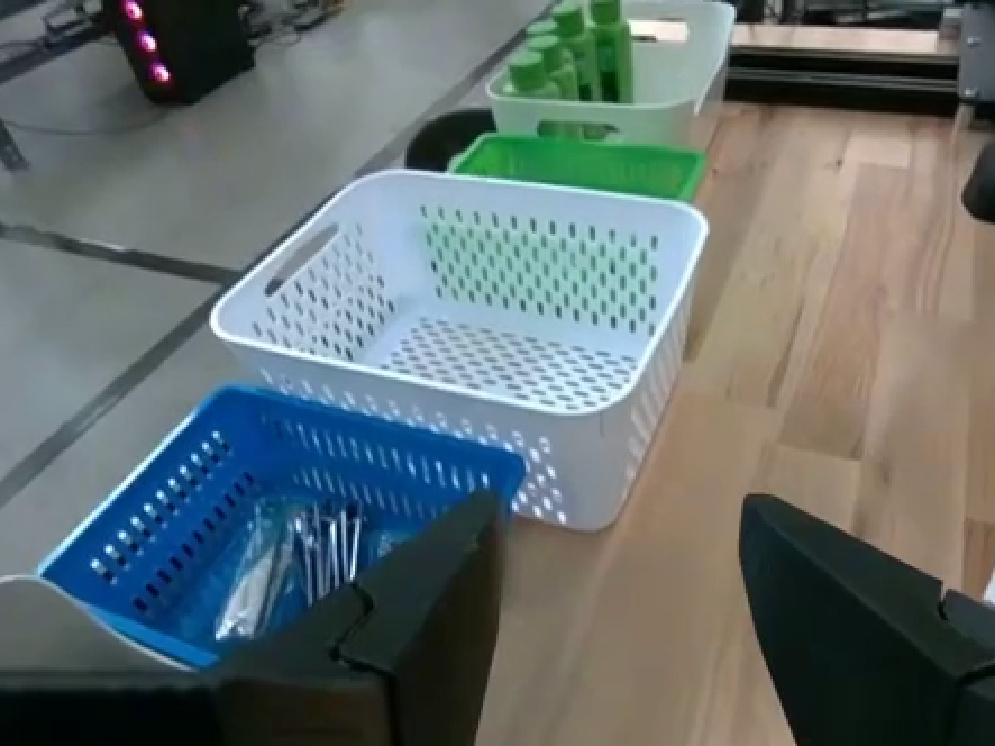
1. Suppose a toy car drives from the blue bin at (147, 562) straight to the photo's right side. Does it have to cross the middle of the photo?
yes
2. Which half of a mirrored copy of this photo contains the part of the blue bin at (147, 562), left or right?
right
